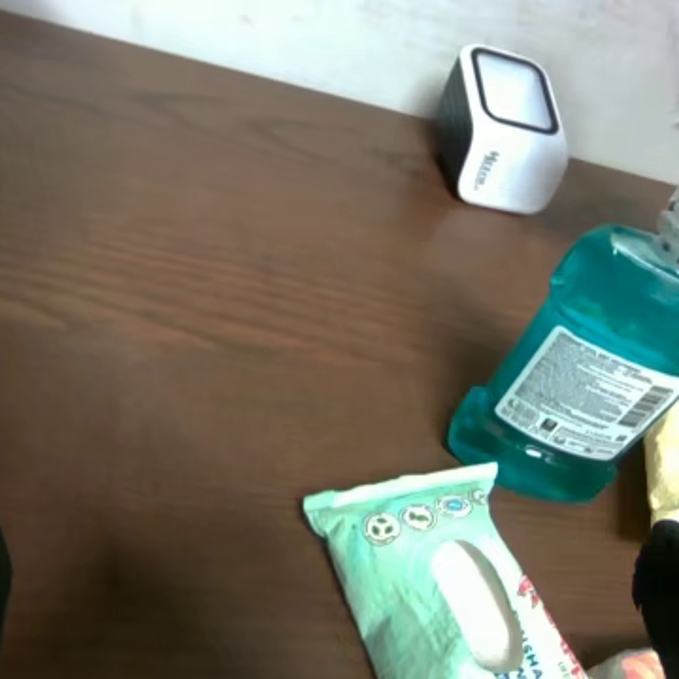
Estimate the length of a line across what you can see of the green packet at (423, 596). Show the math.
Physical size ≈ 6.1 cm
Edge pixels: (357, 625), (513, 558)
Apparent size = √((513 - 357)² + (625 - 558)²) = 170 px
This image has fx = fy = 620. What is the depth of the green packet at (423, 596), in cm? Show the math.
Distance from the camera = focal length × physical size / apparent size = 620 × 6.1 / 170 = 22.2 cm
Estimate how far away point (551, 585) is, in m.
0.267
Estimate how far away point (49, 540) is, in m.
0.218
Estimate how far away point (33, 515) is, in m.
0.222
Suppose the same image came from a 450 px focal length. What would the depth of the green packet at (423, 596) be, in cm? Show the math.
Distance from the camera = focal length × physical size / apparent size = 450 × 6.1 / 170 = 16.1 cm
